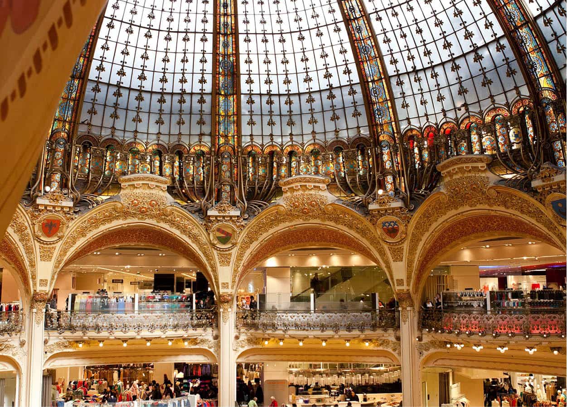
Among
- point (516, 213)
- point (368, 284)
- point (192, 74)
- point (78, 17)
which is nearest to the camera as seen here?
point (78, 17)

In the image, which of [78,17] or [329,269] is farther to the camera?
[329,269]

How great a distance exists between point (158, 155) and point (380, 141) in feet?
38.2

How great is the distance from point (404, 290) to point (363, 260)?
6606 millimetres

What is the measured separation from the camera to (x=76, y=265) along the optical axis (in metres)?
34.0

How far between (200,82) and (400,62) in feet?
33.6

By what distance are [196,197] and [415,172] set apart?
37.4 ft

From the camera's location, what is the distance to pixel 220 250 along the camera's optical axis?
28.9m

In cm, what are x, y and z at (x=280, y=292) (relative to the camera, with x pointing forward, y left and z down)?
(3216, 18, 518)

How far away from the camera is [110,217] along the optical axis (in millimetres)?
27969

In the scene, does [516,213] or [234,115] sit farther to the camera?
[234,115]

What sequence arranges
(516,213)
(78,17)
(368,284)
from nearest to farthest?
(78,17) → (516,213) → (368,284)

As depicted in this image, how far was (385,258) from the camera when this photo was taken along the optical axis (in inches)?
1108

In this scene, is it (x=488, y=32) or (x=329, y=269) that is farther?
(x=329, y=269)

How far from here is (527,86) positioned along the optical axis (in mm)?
23734

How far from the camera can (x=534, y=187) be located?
885 inches

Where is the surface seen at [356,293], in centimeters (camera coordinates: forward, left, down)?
(3344, -443, 541)

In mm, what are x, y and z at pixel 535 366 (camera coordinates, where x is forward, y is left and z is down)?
(23609, -10750, 6967)

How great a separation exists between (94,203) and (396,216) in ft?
48.9

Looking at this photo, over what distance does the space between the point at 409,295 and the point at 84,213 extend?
650 inches

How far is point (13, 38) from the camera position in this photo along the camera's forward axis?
1.85 meters

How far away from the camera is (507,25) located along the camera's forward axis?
909 inches

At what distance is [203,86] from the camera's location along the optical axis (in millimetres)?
29047
